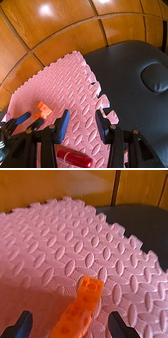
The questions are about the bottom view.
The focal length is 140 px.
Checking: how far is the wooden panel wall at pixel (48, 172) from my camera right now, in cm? Somewhere near 30.1 cm.
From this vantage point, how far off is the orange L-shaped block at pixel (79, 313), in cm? 11.1 cm from the camera.
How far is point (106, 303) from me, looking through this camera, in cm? Maybe 15.1 cm.
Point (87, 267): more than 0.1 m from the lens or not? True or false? True.
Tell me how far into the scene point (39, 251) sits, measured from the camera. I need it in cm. The camera is 20.1 cm from point (39, 251).
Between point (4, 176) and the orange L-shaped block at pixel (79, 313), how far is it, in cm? I get 31.3 cm.
